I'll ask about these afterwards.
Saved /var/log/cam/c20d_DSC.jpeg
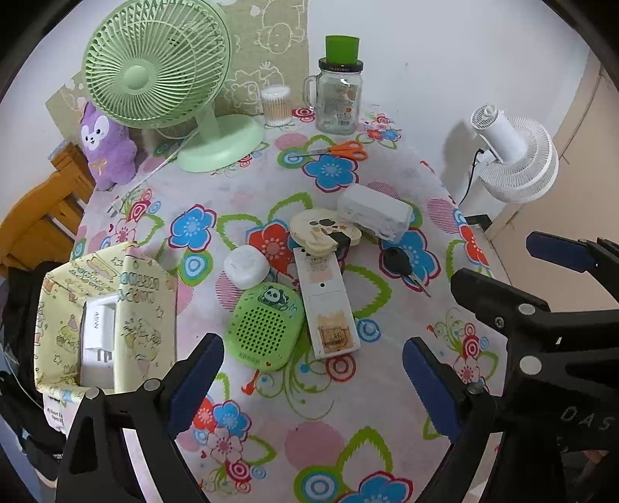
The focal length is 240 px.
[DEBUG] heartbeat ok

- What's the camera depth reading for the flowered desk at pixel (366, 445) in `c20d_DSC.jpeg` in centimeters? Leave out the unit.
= 18.3
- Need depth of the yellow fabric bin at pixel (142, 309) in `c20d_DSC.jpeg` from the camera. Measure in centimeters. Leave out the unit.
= 17.7
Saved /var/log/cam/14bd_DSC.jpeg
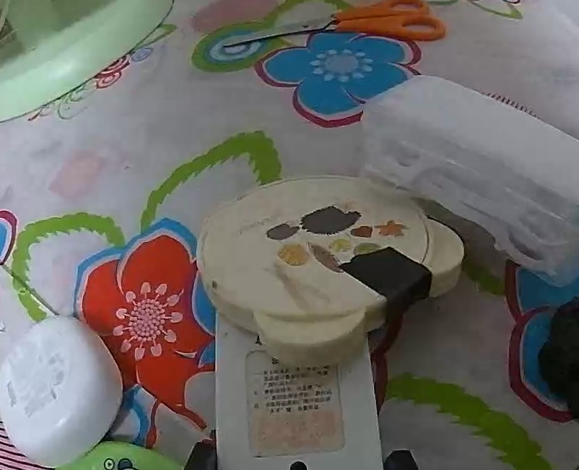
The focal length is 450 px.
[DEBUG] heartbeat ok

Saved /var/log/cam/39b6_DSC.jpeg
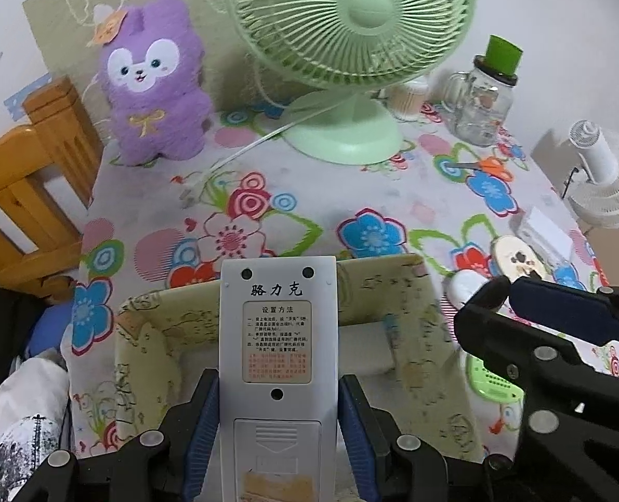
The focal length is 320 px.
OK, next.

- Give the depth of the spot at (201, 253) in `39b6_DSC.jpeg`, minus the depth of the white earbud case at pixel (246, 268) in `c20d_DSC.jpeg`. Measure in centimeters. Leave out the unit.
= 6.3
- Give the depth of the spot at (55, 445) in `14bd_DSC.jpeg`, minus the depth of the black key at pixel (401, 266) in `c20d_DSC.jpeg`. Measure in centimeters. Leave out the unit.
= -15.3
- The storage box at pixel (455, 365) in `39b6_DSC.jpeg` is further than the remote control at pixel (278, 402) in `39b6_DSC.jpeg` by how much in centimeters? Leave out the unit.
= 6.2
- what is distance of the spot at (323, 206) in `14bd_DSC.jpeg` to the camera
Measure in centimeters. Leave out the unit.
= 14.4
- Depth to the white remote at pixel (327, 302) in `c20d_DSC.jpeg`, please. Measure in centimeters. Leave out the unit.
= 22.9
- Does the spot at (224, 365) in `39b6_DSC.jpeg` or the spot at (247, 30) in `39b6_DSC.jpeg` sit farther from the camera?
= spot at (247, 30) in `39b6_DSC.jpeg`
